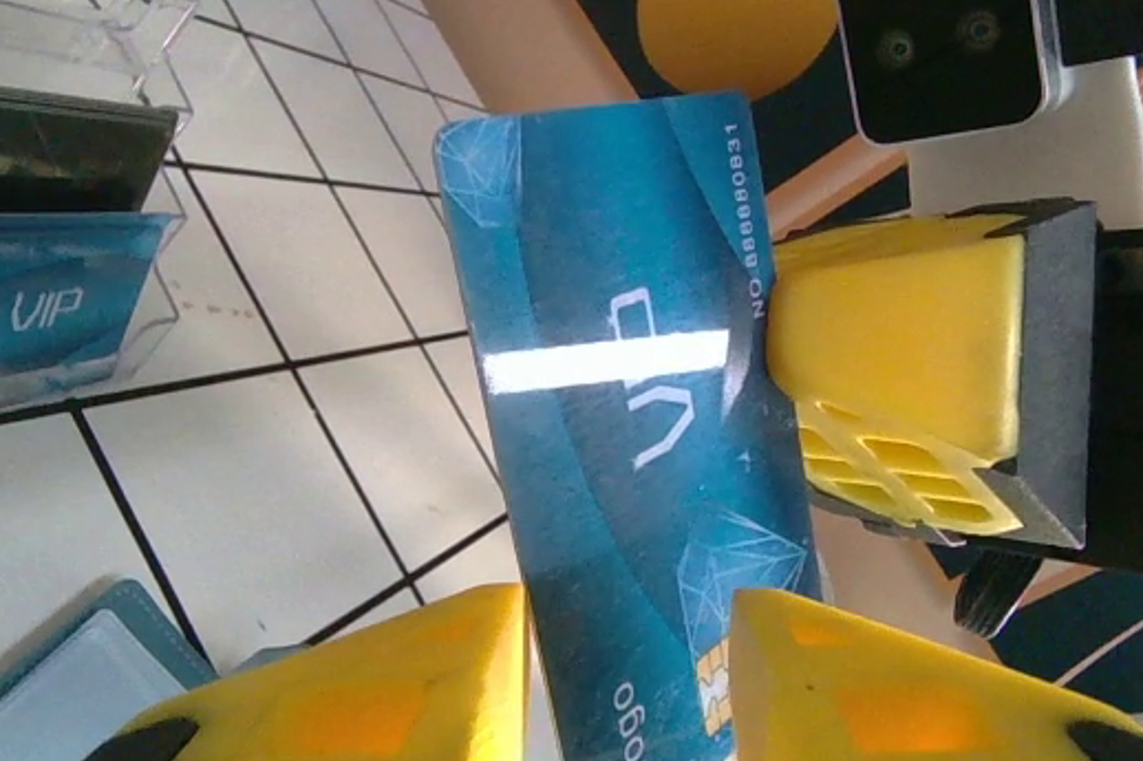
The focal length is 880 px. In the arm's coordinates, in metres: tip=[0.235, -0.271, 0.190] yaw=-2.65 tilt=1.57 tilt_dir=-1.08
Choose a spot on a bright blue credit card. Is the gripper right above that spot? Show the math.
Bright blue credit card: pixel (618, 437)
Where the gripper would land: (594, 647)
Gap right in the picture: about -0.012 m, after correcting for the viewing angle (in raw pixels, the point is right of the landing spot)
Gap up in the picture: about 0.014 m
Picture right, in the arm's axes = (cos(yaw), sin(yaw)) = (cos(-2.65), sin(-2.65)) = (-0.882, -0.472)
Picture up, in the arm's axes = (-sin(yaw), cos(yaw)) = (0.472, -0.882)
Move = gap right * picture right + gap up * picture up = -0.012 * (-0.882, -0.472) + 0.014 * (0.472, -0.882) = (0.017, -0.007) m
Target = tip + move = (0.235, -0.271) + (0.017, -0.007) = (0.252, -0.278) m
Length of the move = sqrt(0.017^2 + (-0.007)^2) = 0.018 m
Lined up (within 0.02 m)? 0.018 < 0.02, so yes
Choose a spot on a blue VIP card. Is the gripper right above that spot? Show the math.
Blue VIP card: pixel (23, 307)
Where the gripper would land: (594, 647)
Gap right in the picture: about -0.076 m
Gap up in the picture: about 0.138 m
Picture right, in the arm's axes = (cos(yaw), sin(yaw)) = (cos(-2.65), sin(-2.65)) = (-0.882, -0.472)
Picture up, in the arm's axes = (-sin(yaw), cos(yaw)) = (0.472, -0.882)
Move = gap right * picture right + gap up * picture up = -0.076 * (-0.882, -0.472) + 0.138 * (0.472, -0.882) = (0.132, -0.086) m
Target = tip + move = (0.235, -0.271) + (0.132, -0.086) = (0.367, -0.357) m
Length of the move = sqrt(0.132^2 + (-0.086)^2) = 0.158 m
Lined up (within 0.02 m)? 0.158 >= 0.02, so no
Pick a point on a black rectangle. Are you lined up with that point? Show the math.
Black rectangle: pixel (23, 153)
Where the gripper would land: (594, 647)
Gap right in the picture: about -0.102 m
Gap up in the picture: about 0.143 m
Picture right, in the arm's axes = (cos(yaw), sin(yaw)) = (cos(-2.65), sin(-2.65)) = (-0.882, -0.472)
Picture up, in the arm's axes = (-sin(yaw), cos(yaw)) = (0.472, -0.882)
Move = gap right * picture right + gap up * picture up = -0.102 * (-0.882, -0.472) + 0.143 * (0.472, -0.882) = (0.157, -0.078) m
Target = tip + move = (0.235, -0.271) + (0.157, -0.078) = (0.392, -0.349) m
Length of the move = sqrt(0.157^2 + (-0.078)^2) = 0.175 m
Lined up (within 0.02 m)? 0.175 >= 0.02, so no
